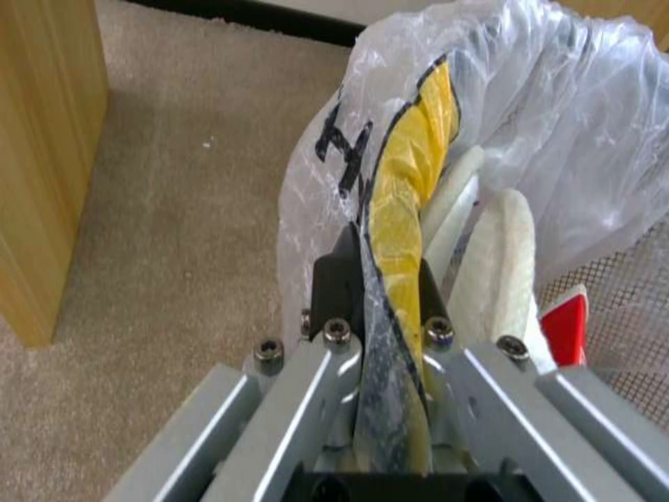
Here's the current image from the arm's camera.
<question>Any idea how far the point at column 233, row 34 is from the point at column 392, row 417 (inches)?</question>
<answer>36 inches</answer>
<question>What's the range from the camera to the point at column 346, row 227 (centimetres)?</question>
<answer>The depth is 13 centimetres.</answer>
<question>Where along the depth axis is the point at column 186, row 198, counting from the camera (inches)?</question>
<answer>Maybe 22 inches.</answer>
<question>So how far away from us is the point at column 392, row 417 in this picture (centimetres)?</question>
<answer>Roughly 10 centimetres from the viewpoint.</answer>
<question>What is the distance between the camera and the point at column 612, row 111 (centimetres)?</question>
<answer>Its depth is about 19 centimetres.</answer>
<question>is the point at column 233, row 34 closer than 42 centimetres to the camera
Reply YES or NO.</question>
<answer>NO.</answer>
